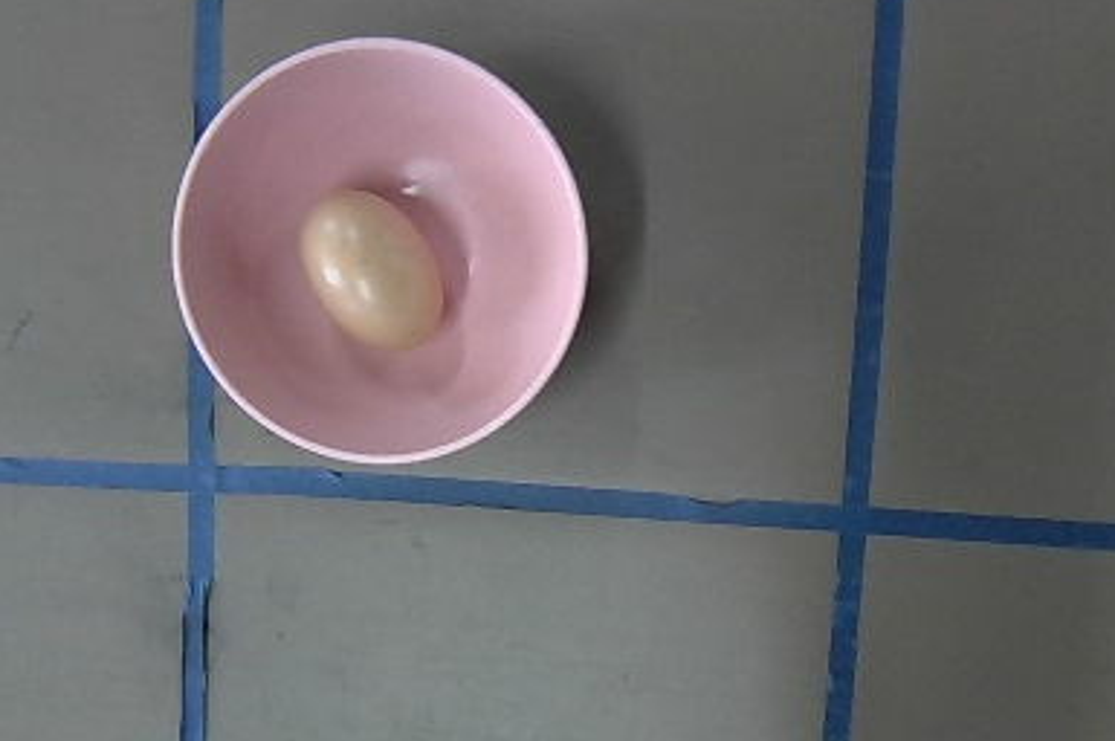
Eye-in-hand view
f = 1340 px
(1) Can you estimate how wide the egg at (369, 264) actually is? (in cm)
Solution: 4.3
